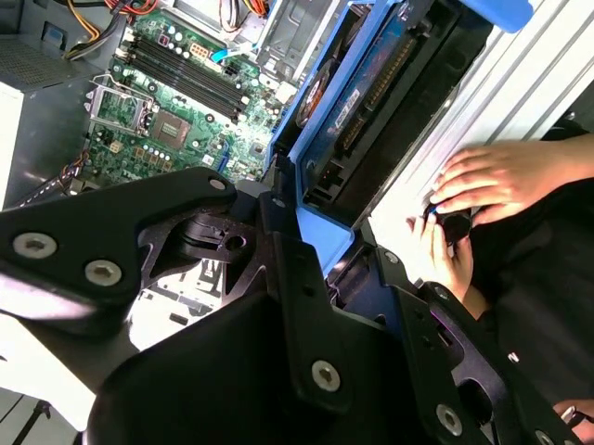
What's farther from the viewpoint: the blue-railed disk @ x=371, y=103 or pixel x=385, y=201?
pixel x=385, y=201
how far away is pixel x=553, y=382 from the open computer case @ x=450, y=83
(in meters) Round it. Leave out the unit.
0.56
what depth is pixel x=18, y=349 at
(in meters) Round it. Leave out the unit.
0.06
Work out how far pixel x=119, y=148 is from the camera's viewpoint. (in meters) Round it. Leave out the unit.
0.47
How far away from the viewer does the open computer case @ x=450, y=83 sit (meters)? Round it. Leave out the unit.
0.12
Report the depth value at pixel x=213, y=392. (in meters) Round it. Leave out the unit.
0.06
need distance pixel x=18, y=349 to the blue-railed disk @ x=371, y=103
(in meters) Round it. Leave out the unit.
0.11
